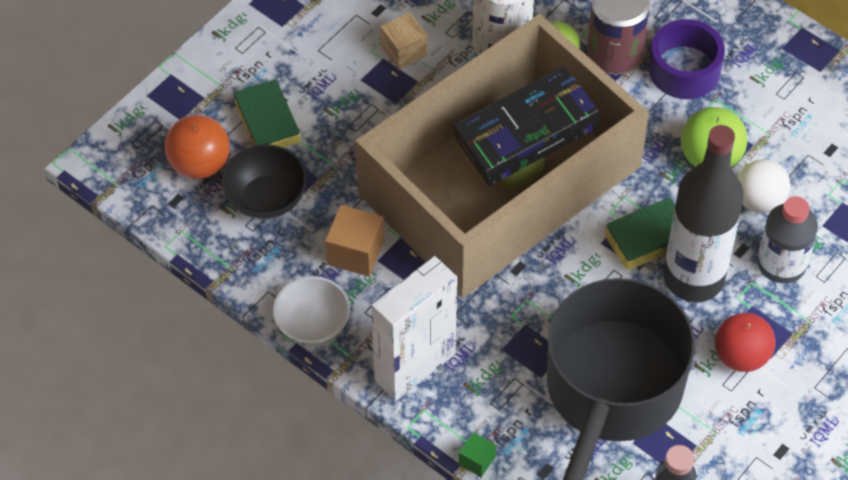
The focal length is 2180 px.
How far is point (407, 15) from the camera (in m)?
2.846
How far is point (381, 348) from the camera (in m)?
2.517
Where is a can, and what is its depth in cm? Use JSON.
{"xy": [617, 34], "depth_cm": 277.3}
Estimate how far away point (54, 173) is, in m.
2.768
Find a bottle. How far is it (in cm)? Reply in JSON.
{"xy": [787, 241], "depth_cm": 260.4}
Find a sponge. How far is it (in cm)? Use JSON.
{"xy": [642, 234], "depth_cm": 268.4}
